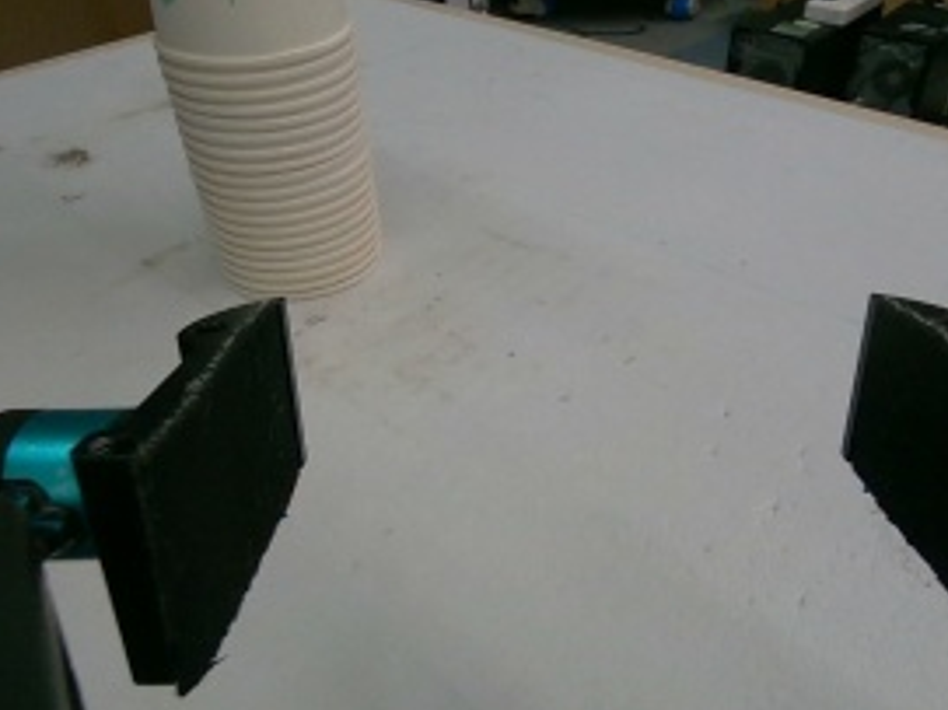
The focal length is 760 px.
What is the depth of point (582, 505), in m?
0.234
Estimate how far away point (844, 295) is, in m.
0.315
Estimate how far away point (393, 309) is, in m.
0.312
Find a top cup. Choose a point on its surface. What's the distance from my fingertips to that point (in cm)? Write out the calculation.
Where the fingertips would meet: pixel (573, 428), depth ≈ 11.2 cm
Top cup: pixel (232, 8), depth ≈ 24.7 cm
Forward = object depth - fingertip depth = 24.7 - 11.2 = 13.5 cm
Right of the fingertips ≈ -10.0 cm
Down from the fingertips ≈ -12.9 cm
Total distance = √(forward² + right² + down²) = √(13.5² + (-10.0)² + (-12.9)²) = 21.2 cm
